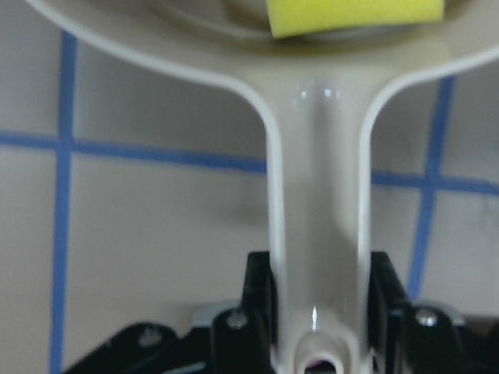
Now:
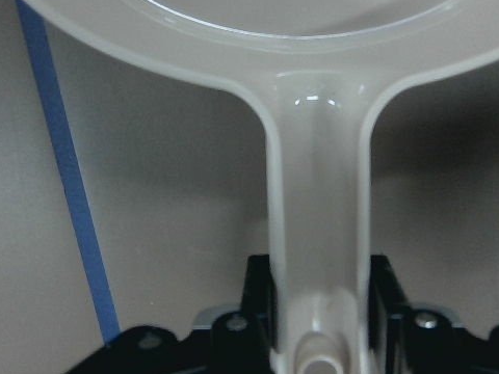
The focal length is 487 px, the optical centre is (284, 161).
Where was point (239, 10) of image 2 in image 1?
out of view
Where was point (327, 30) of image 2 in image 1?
out of view
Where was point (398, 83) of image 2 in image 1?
moved
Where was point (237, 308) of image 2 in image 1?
on the gripper
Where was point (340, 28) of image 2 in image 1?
out of view
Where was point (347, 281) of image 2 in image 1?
moved
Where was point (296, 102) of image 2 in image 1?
moved
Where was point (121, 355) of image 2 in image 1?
on the gripper
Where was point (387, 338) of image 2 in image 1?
on the gripper
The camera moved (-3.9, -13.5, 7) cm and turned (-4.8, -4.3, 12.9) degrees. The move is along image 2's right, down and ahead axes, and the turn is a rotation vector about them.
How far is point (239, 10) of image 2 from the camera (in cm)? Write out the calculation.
Same point in image 1: out of view, so can't triangulate
Depth: about 18.8 cm
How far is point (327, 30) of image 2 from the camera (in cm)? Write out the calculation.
Same point in image 1: out of view, so can't triangulate
Depth: about 19.0 cm
